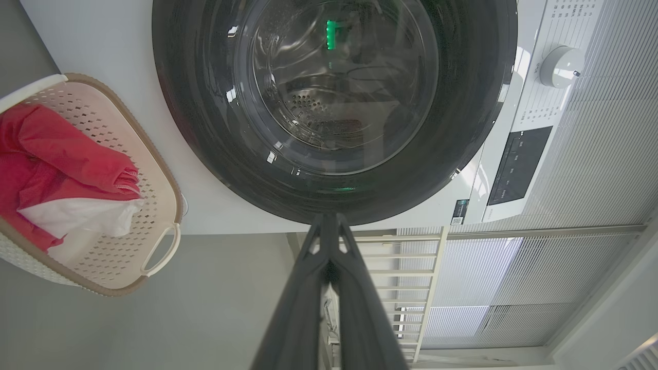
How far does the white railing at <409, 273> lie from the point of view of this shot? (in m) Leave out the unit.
1.435

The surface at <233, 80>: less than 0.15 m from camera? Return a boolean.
false

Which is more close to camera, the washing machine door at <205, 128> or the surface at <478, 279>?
washing machine door at <205, 128>

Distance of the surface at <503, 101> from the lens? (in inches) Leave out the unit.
13.1

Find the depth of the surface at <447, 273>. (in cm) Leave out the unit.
149.5

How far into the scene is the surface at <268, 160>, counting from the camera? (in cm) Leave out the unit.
42.3

